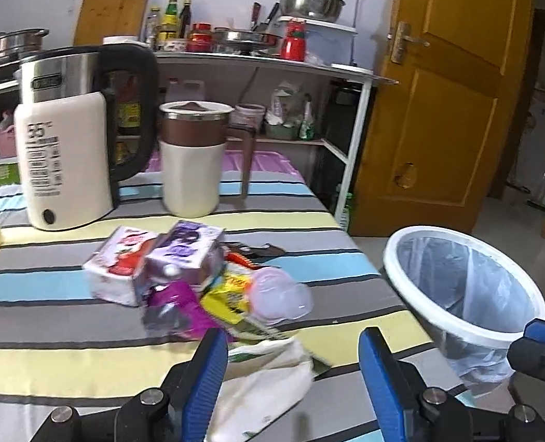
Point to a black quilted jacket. I'd need a view that shows the black quilted jacket, and this one doesn't.
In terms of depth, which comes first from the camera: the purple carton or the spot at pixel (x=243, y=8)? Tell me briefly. The purple carton.
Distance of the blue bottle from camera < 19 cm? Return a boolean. I don't see any blue bottle in this image.
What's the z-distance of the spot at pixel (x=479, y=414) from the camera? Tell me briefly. Maybe 6.1 cm.
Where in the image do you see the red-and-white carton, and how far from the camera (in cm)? (x=120, y=265), 24.9 cm
